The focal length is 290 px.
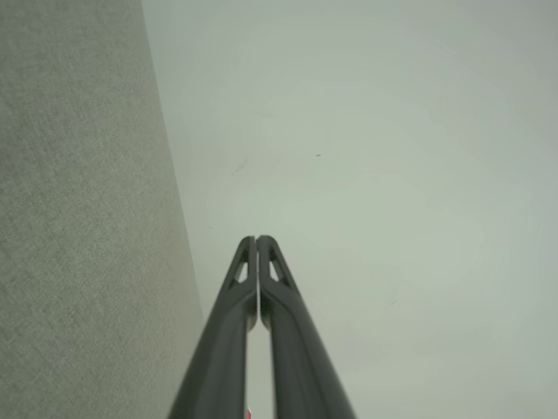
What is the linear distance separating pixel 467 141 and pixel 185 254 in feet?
1.989

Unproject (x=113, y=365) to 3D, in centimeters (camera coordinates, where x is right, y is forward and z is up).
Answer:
(-12.5, 19.5, -11.8)

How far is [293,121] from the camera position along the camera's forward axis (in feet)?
1.908

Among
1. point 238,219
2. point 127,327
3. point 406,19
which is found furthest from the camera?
point 238,219

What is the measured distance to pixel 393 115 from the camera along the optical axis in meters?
0.596

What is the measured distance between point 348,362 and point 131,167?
0.998 meters

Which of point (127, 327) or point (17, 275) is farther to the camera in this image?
point (127, 327)

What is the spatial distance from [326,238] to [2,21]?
26.70 inches

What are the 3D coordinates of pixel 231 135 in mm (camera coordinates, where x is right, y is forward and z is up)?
(-98, 580, 152)

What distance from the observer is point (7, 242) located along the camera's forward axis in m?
0.118

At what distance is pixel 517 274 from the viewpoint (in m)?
0.740

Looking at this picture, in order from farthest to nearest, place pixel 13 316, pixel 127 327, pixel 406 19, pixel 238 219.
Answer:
1. pixel 238 219
2. pixel 406 19
3. pixel 127 327
4. pixel 13 316

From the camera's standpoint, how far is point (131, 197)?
237 mm

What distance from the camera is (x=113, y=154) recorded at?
21.2 cm

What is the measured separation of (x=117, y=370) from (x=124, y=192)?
0.142 meters

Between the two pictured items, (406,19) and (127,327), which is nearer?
(127,327)

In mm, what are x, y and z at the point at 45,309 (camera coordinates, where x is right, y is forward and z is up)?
(-127, 137, -54)

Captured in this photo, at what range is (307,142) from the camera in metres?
0.605

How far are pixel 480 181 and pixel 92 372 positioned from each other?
77.3cm

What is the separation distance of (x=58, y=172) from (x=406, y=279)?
2.751ft

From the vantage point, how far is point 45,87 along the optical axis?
0.145 metres

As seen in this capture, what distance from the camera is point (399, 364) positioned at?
2.872ft
